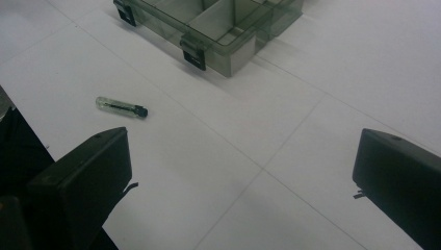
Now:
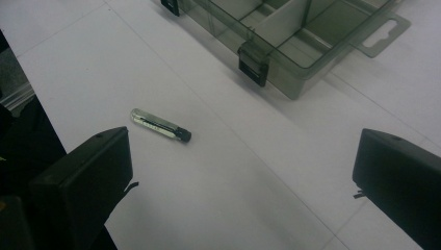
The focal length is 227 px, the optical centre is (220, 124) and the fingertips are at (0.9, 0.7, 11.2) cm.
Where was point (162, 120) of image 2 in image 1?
[122, 102]
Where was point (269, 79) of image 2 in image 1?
[208, 64]
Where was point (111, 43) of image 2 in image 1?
[78, 51]
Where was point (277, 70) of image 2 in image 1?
[212, 55]
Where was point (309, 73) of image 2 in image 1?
[231, 50]
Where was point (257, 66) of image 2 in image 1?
[194, 52]
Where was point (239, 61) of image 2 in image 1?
[183, 53]
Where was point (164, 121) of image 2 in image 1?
[124, 103]
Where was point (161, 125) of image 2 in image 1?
[122, 106]
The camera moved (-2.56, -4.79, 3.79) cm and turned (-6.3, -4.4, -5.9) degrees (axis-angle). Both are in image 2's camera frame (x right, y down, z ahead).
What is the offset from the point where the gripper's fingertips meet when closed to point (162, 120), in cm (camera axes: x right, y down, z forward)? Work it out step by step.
In image 1: (122, 102)
Lens distortion: small
Without the rotation = (122, 102) rotated by (6.3, 4.4, 5.9) degrees = (144, 68)
Parallax in y = 68 − 120 = -52 px
Pixels from centre = 68 − 124 = -56 px
Depth = (focal length × move down − pixels from centre × move ahead) / parallax = (227 × (-4.79) − (-56) × 3.79) / (-52) = (-1087.33 − (-212.24)) / (-52) = -875.09 / (-52) = 16.8 cm
Right of the camera = (x − centre x) × depth / focal length = (162 − 220) × 16.8 / 227 = -4.3 cm
Down from the camera = (y − centre y) × depth / focal length = (120 − 124) × 16.8 / 227 = -0.3 cm
From the fingertips = (right, down, depth) − fingertips = (-4.3, -0.3, 16.8) − (0.9, 0.7, 11.2) = (-5.2, -1.0, 5.6) cm
Between the fingers? no
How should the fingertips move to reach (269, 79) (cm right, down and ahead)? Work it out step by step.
In image 1: (208, 64)
Lens distortion: small
Without the rotation = (208, 64) rotated by (6.3, 4.4, 5.9) degrees = (233, 36)
Parallax in y = 36 − 79 = -43 px
Pixels from centre = 36 − 124 = -88 px
Depth = (focal length × move down − pixels from centre × move ahead) / parallax = (227 × (-4.79) − (-88) × 3.79) / (-43) = (-1087.33 − (-333.52)) / (-43) = -753.81 / (-43) = 17.5 cm
Right of the camera = (x − centre x) × depth / focal length = (269 − 220) × 17.5 / 227 = 3.8 cm
Down from the camera = (y − centre y) × depth / focal length = (79 − 124) × 17.5 / 227 = -3.5 cm
From the fingertips = (right, down, depth) − fingertips = (3.8, -3.5, 17.5) − (0.9, 0.7, 11.2) = (2.9, -4.2, 6.3) cm
Between the fingers? no
